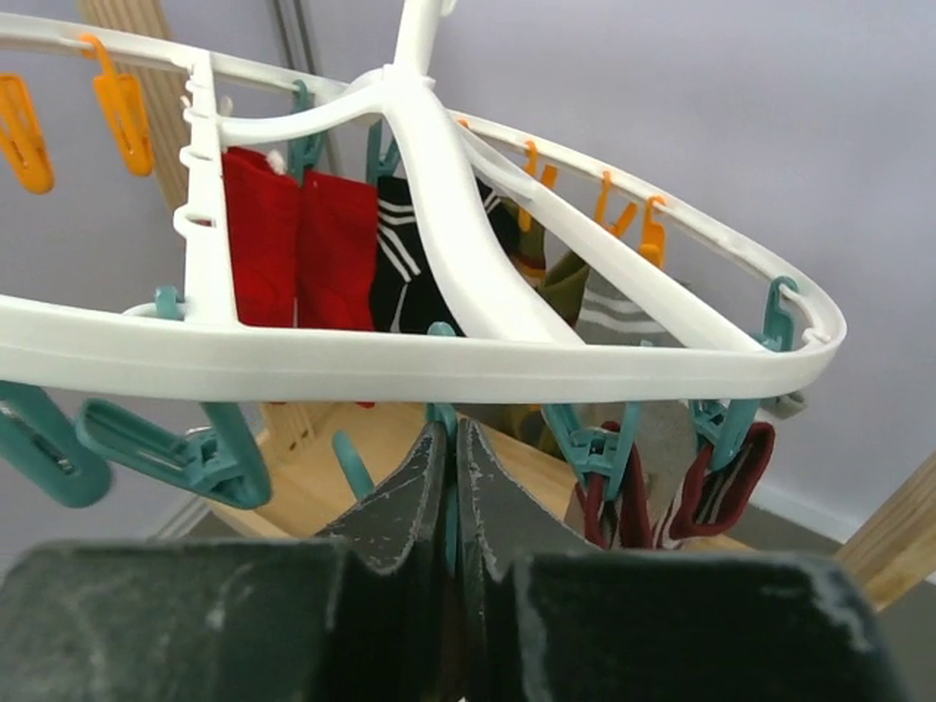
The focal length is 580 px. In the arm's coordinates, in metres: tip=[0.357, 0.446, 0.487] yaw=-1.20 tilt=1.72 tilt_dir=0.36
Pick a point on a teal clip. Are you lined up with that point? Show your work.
Teal clip: pixel (446, 424)
Spot straight below the gripper: (453, 433)
Offset right in the picture: about -0.001 m
Offset up in the picture: about -0.006 m
Picture right, in the arm's axes = (cos(yaw), sin(yaw)) = (cos(-1.20), sin(-1.20)) = (0.362, -0.932)
Picture up, in the arm's axes = (-sin(yaw), cos(yaw)) = (0.932, 0.362)
Move = offset right * picture right + offset up * picture up = -0.001 * (0.362, -0.932) + (-0.006) * (0.932, 0.362) = (-0.006, -0.001) m
Target = tip + move = (0.357, 0.446) + (-0.006, -0.001) = (0.351, 0.445) m
Distance to move = sqrt((-0.006)^2 + (-0.001)^2) = 0.006 m
Lined up (within 0.02 m)? 0.006 < 0.02, so yes
